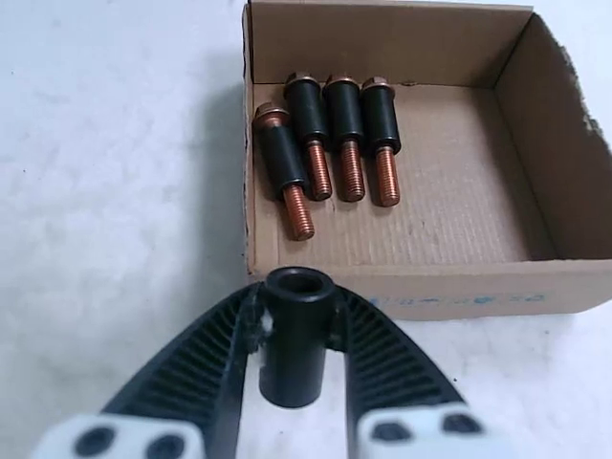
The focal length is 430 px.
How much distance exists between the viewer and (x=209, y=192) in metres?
0.212

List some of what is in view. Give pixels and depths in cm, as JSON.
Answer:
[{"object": "open cardboard box", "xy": [403, 44], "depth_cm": 23.2}]

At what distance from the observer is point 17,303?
179mm

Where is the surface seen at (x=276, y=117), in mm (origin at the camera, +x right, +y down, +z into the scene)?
(-19, -57, 217)

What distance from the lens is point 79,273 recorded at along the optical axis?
18.7 cm

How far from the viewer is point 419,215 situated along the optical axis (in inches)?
8.45

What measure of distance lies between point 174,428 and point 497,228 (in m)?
0.185

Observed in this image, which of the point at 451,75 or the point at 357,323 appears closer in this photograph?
the point at 357,323

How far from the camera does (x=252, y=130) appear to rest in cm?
22.0

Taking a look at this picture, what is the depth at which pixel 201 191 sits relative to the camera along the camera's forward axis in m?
0.212

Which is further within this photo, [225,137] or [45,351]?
[225,137]

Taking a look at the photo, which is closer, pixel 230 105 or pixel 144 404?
pixel 144 404

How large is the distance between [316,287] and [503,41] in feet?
0.628

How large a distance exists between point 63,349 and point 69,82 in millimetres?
150

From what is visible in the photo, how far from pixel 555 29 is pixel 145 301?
0.313 metres

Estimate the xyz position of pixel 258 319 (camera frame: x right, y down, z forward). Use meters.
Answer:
(-0.015, 0.025, 0.118)

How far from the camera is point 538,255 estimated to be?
209 mm

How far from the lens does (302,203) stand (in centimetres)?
20.0
